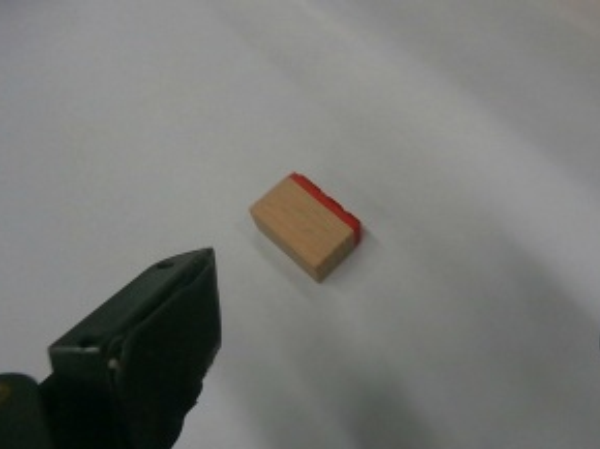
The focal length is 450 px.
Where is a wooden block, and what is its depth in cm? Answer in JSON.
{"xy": [301, 218], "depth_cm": 16.3}
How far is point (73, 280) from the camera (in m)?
0.17
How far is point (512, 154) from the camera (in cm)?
19.5
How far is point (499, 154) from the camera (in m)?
0.20
